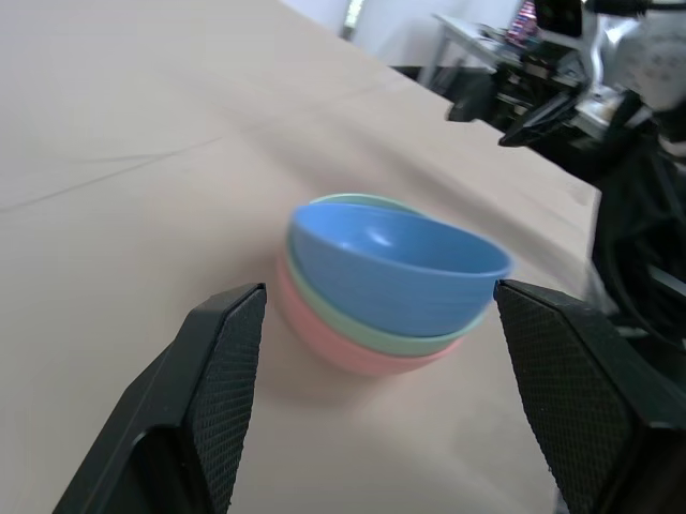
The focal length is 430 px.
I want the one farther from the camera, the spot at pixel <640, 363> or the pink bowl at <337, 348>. The pink bowl at <337, 348>.
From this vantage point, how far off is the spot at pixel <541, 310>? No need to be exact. 82 mm.
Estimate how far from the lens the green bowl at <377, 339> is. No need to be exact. 224 mm.
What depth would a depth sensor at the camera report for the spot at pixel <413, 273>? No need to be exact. 198 mm.
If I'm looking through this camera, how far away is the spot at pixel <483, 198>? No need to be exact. 552 mm.
